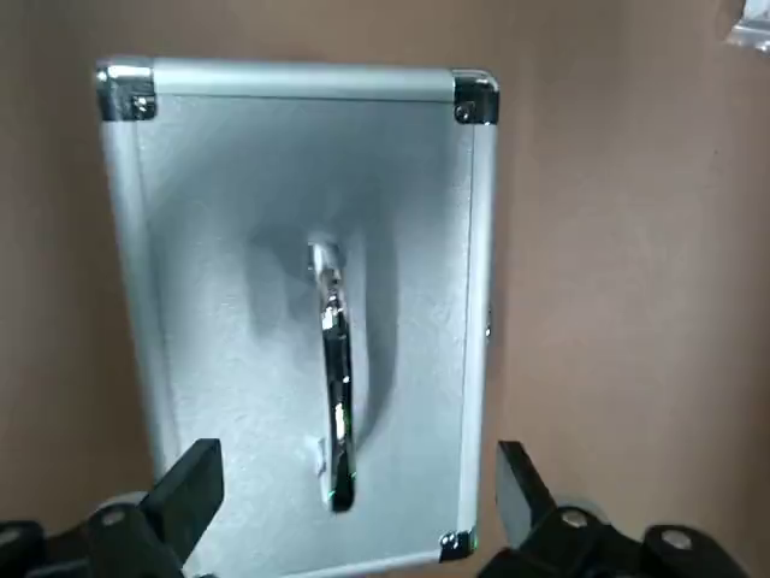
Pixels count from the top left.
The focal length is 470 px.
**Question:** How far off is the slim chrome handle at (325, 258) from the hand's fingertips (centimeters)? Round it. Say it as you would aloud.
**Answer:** Seven centimetres.

